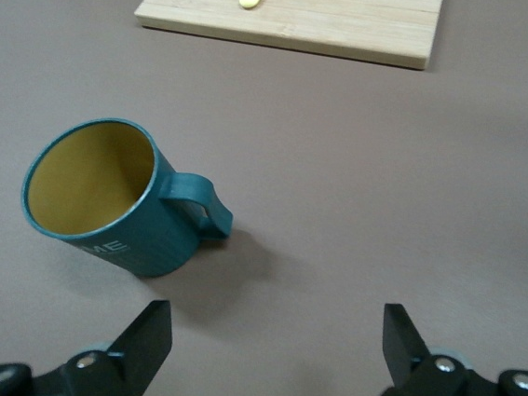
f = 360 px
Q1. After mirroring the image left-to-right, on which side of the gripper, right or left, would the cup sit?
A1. Right.

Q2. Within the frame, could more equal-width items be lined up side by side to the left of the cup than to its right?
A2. No.

